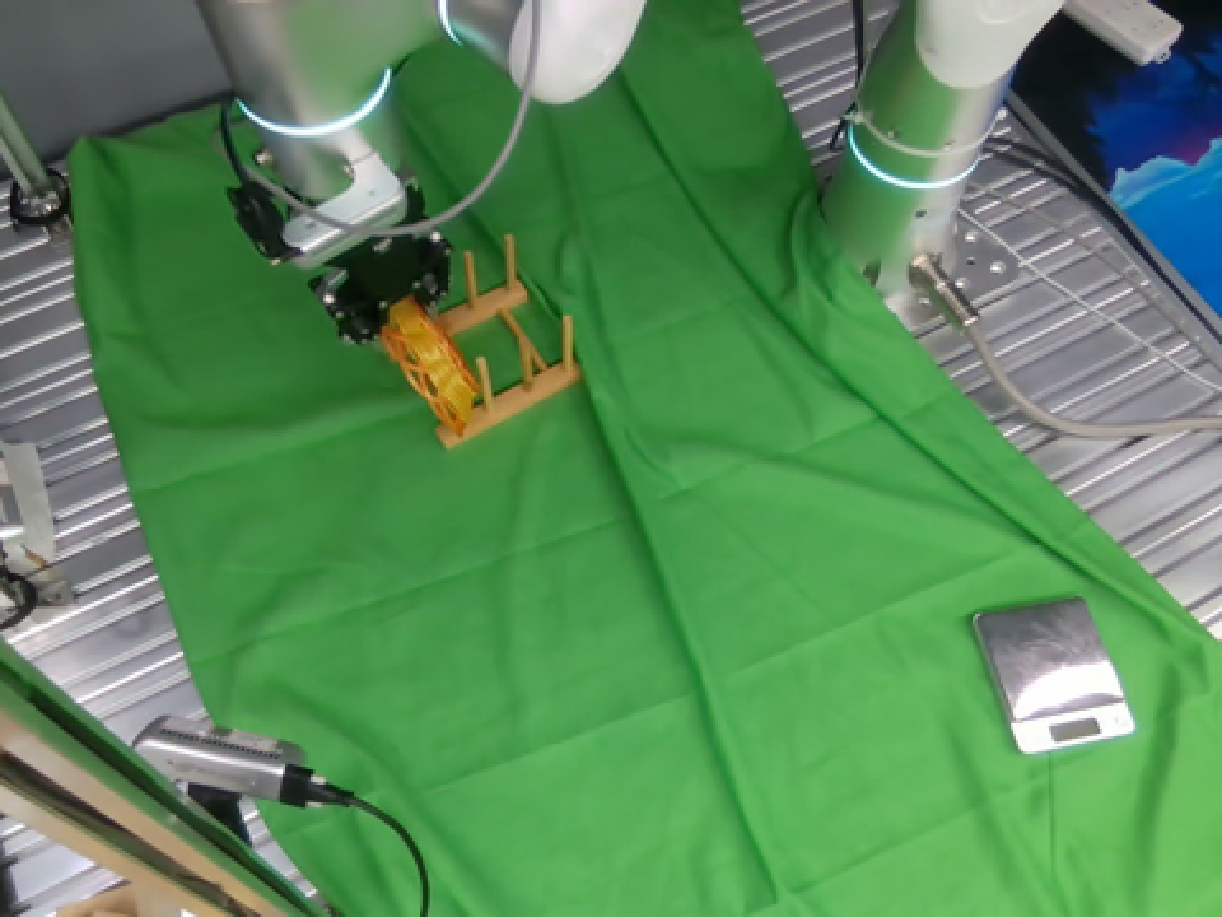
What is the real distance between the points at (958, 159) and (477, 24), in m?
0.542
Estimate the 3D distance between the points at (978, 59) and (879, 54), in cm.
9.4
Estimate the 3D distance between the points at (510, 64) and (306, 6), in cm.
11.7
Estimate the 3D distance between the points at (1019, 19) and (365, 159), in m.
0.517
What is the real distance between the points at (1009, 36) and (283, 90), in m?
0.568
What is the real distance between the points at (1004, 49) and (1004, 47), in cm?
0.4
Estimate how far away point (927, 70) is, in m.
0.964
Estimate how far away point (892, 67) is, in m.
0.992
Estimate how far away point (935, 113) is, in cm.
100.1
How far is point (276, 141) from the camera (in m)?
0.753
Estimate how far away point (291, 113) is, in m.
0.721
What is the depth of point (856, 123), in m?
1.079
